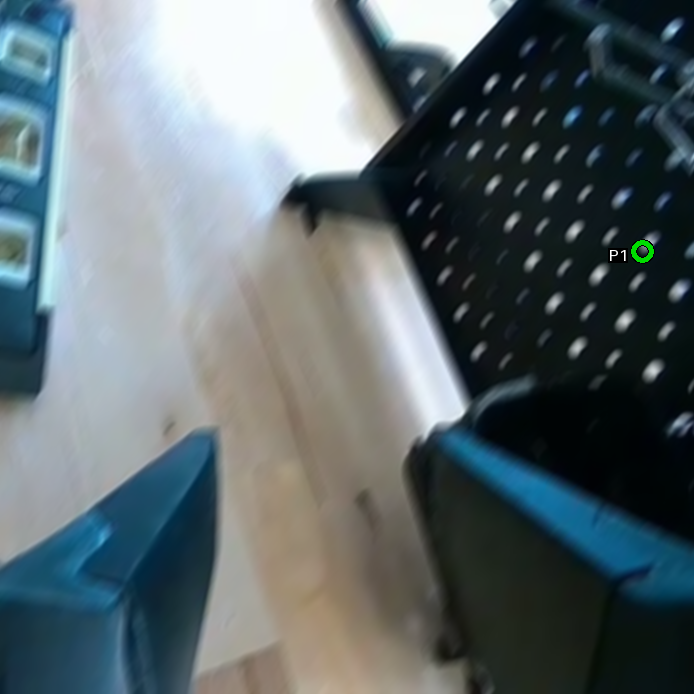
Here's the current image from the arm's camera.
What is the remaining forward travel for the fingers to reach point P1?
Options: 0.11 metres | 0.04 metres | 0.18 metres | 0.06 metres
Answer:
0.18 metres
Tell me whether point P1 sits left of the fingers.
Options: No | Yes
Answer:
No
